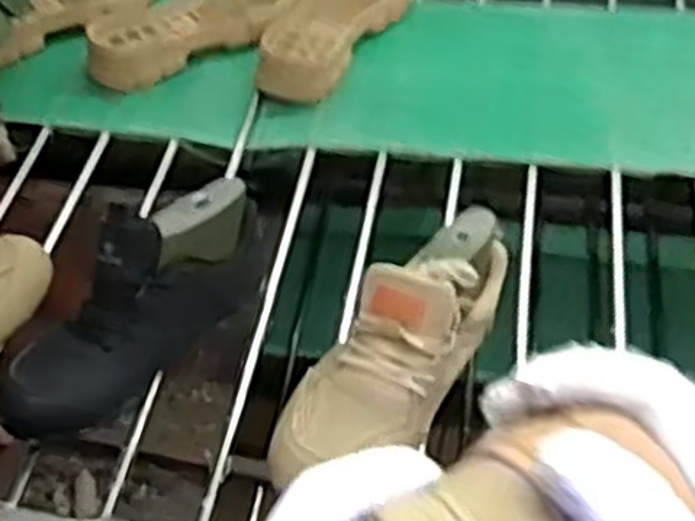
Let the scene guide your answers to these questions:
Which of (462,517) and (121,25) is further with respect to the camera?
(121,25)

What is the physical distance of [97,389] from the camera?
71.1 cm

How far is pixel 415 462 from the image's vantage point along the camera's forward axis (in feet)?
1.212

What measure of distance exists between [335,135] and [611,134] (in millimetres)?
256

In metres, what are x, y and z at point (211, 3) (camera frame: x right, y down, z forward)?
(-0.157, -0.288, 1.155)

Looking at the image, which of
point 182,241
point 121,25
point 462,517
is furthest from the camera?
point 121,25

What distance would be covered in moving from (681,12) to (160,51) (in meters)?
0.558

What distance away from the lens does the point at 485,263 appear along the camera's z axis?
76.4cm

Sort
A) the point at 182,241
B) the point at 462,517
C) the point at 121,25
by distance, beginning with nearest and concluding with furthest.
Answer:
the point at 462,517 < the point at 182,241 < the point at 121,25

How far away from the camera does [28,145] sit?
0.990 meters

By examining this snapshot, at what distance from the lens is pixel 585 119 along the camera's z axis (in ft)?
3.386

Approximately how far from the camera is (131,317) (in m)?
0.729

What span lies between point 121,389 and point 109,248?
0.105 metres

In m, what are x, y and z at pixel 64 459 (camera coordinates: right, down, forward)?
(-0.277, 0.195, 0.947)

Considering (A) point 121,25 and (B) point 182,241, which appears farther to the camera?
(A) point 121,25

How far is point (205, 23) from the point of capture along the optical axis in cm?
111.2

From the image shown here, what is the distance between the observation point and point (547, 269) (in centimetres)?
134.2

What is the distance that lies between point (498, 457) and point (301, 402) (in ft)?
1.152

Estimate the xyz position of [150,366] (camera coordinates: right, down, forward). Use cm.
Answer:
(-15.1, 8.1, 75.4)

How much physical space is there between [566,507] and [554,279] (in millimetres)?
1019

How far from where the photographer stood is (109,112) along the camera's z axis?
3.380ft

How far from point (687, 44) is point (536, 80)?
168 millimetres
